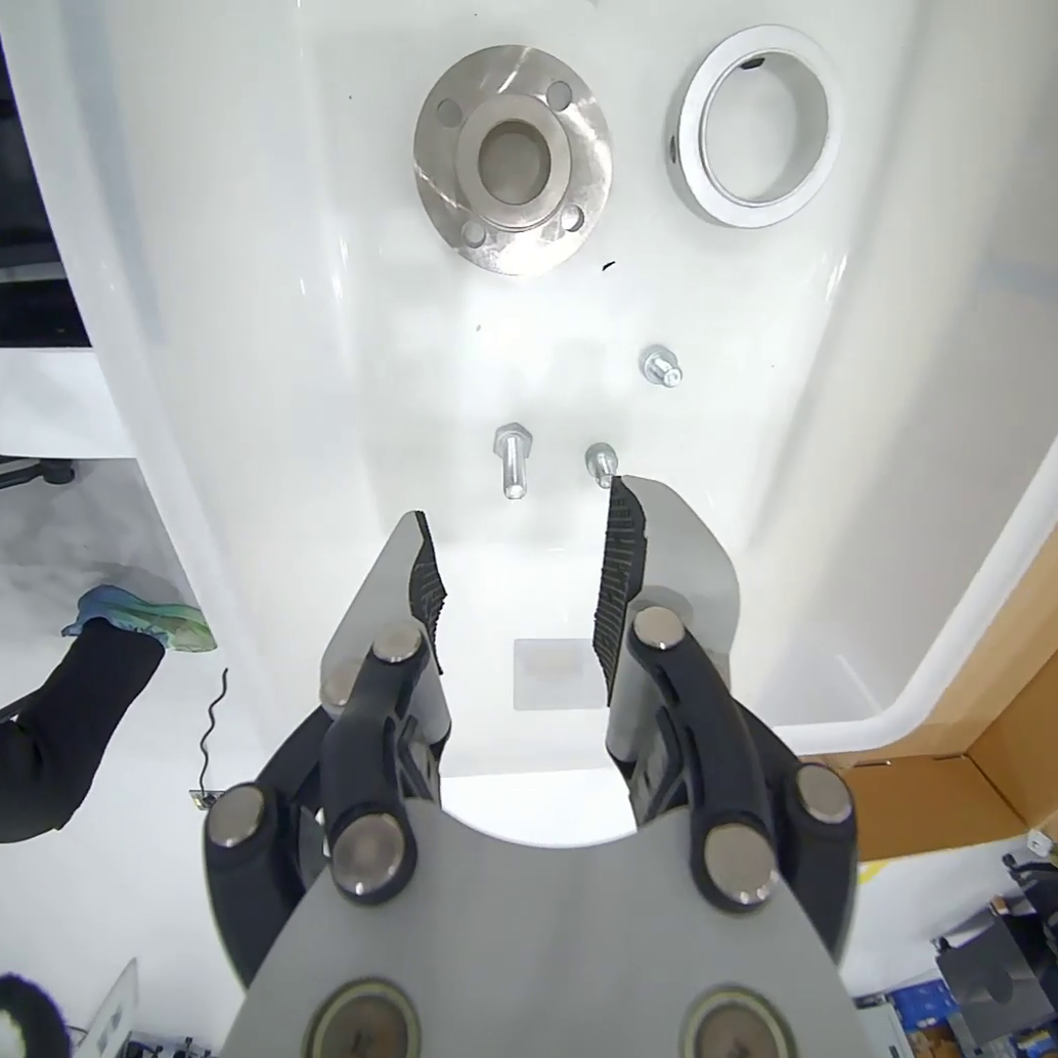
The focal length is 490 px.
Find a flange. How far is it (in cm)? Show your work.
Position in the image: (514, 159)
Endpoints: (414, 160), (611, 160)
Apparent size = 611 - 414 = 197 px
Real size ≈ 5.5 cm
Distance = focal length · real size / apparent size = 490 · 5.5 / 197 = 13.7 cm
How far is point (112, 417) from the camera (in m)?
0.512
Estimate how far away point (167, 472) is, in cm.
9.0
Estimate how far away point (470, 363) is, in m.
0.174
